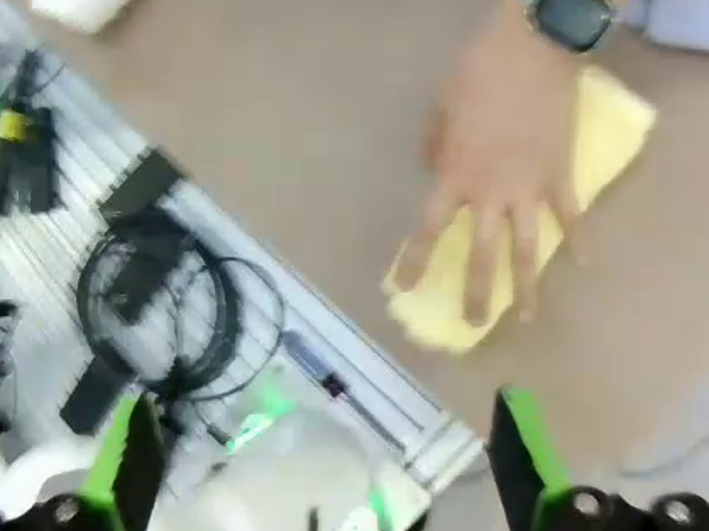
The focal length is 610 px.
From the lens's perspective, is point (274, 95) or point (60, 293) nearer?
point (274, 95)

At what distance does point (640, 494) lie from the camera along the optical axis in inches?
49.89

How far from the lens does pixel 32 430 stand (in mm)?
804

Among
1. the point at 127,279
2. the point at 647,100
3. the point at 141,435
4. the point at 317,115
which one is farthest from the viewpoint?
the point at 127,279

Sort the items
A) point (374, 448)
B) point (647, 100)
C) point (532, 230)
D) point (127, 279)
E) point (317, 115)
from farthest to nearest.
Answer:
point (127, 279) → point (374, 448) → point (317, 115) → point (647, 100) → point (532, 230)

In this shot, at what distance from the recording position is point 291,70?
0.533 meters

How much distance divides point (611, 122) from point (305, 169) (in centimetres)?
26.2

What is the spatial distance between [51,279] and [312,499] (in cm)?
50.4

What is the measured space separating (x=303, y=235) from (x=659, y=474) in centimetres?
117.5

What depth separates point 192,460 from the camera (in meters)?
0.712

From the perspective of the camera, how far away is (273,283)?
69.8 centimetres

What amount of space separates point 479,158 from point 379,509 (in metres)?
0.445

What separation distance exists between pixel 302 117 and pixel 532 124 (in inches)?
9.70

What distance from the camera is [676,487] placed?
1249 mm

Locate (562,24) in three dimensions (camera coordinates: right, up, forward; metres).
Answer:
(0.115, 0.130, 0.304)

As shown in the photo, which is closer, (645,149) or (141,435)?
(141,435)

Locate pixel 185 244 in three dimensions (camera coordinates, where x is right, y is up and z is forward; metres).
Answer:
(-0.203, 0.024, 0.717)

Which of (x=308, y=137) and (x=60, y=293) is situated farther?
(x=60, y=293)

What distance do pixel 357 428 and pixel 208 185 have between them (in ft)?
1.013

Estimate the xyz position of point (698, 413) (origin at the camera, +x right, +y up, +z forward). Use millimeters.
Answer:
(790, -350, 1235)

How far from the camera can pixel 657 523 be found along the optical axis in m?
0.097

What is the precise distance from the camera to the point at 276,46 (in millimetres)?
536

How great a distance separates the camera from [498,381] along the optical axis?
0.490 meters
